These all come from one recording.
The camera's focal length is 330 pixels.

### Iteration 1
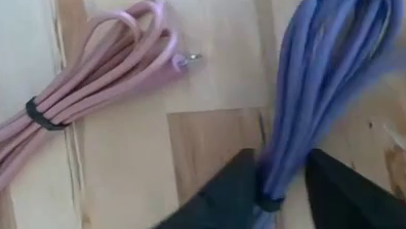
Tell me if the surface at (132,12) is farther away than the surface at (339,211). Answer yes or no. Yes
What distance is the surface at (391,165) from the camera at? 89 mm
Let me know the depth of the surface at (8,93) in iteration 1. 139 mm

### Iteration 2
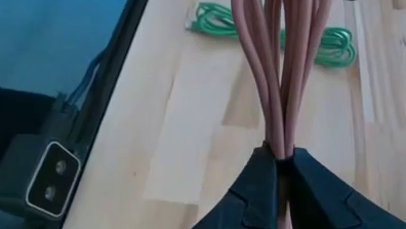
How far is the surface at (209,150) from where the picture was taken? 274 mm
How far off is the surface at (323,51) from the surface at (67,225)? 260 mm
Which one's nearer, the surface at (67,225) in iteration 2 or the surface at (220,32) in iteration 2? The surface at (67,225) in iteration 2

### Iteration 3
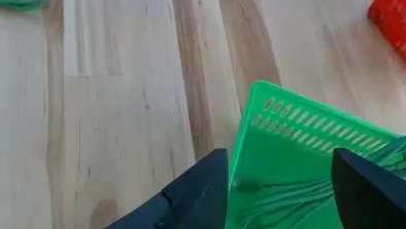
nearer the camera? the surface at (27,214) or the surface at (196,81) The surface at (27,214)
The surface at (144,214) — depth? 67 mm
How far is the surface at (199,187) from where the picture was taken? 78 mm
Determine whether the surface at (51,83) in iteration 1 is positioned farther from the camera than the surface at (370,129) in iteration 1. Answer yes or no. Yes
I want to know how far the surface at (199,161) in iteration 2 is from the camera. 270 mm
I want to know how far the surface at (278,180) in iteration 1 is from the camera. 90 mm
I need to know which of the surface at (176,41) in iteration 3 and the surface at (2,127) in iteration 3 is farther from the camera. The surface at (176,41) in iteration 3
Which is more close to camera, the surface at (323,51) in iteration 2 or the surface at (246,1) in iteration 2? The surface at (246,1) in iteration 2
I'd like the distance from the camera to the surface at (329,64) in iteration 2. 306 mm
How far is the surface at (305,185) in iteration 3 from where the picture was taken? 227 mm
